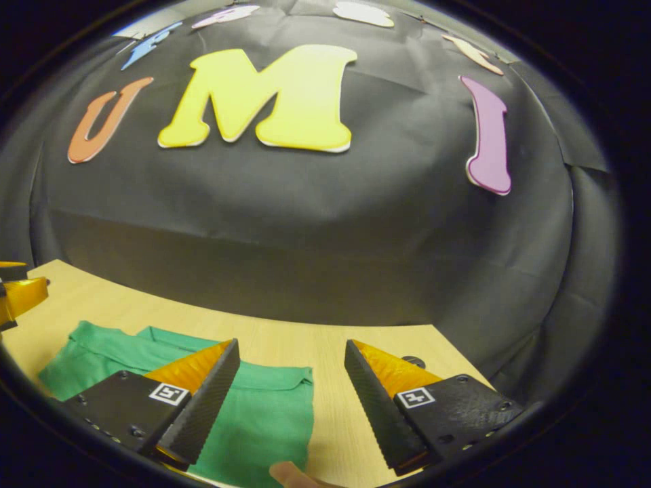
- distant one of the point at (277, 150), the shirt near (267, 413): The point at (277, 150)
- spatial distance the shirt near (267, 413) to the point at (430, 204): 0.414 m
- the point at (459, 349) distance from viewpoint: 0.426 m
- camera range to the point at (430, 204): 0.329 m
- viewer distance to the point at (362, 263): 0.355 m
- the point at (418, 223) depth: 0.338 m
- range to the point at (211, 105): 0.275 m
- the point at (112, 211) depth from viewpoint: 0.268 m
